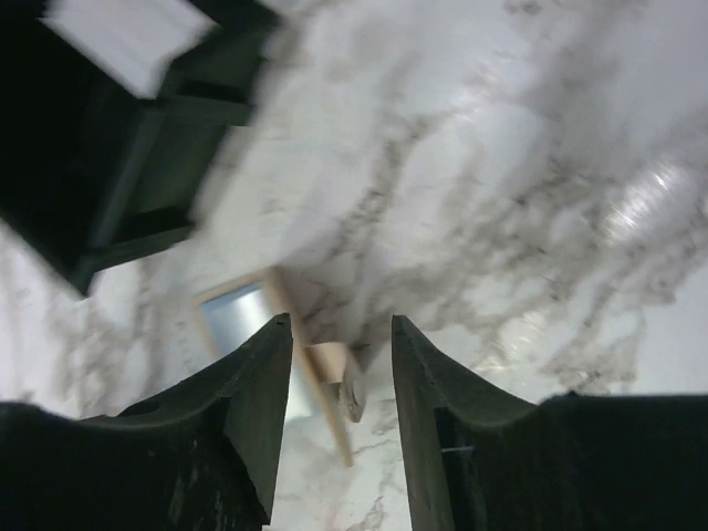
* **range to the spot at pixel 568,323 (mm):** 234
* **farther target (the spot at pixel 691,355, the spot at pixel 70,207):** spot at pixel 70,207
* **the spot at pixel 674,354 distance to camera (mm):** 221
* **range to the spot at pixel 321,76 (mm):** 242
